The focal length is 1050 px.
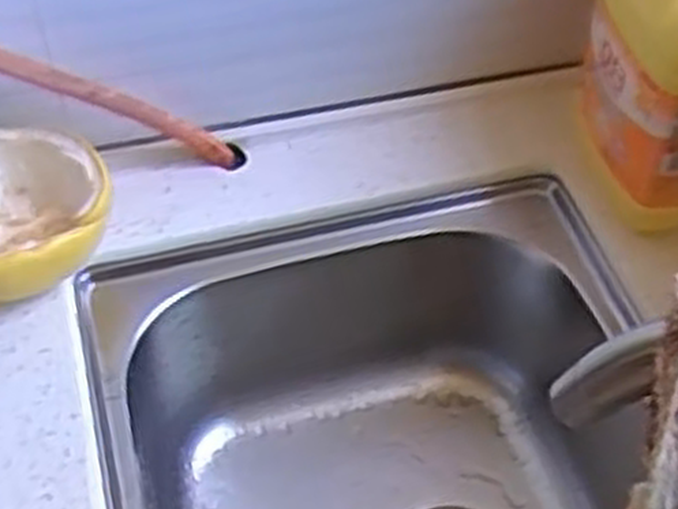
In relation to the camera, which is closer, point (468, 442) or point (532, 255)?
point (532, 255)

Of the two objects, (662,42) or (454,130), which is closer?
(662,42)

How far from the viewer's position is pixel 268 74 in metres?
0.81

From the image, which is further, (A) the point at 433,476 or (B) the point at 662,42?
(A) the point at 433,476

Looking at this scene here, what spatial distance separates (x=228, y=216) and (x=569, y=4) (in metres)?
0.31

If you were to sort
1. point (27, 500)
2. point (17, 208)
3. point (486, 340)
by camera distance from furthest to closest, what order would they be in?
point (486, 340), point (17, 208), point (27, 500)

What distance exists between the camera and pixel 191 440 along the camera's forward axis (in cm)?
85.3

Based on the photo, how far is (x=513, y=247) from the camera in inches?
31.22

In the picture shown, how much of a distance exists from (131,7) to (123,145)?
0.12 metres

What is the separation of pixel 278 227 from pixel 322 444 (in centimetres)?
20.7

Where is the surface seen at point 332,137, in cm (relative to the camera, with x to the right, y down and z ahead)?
(-0.6, -9.4, 83.7)

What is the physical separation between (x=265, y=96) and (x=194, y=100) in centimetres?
5.6

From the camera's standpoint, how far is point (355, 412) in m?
0.90

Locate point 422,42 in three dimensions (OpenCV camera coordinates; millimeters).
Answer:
(65, -165, 823)

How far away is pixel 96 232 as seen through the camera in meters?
0.72

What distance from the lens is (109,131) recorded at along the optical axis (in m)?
0.81

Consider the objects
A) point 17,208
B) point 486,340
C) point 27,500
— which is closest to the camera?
point 27,500

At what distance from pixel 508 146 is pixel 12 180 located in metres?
0.38

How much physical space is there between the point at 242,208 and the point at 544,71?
273 millimetres

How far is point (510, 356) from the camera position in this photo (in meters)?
0.86

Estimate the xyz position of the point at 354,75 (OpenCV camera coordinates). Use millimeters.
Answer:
(12, -142, 834)

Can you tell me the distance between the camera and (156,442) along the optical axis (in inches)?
32.68

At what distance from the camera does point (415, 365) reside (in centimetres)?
89.0
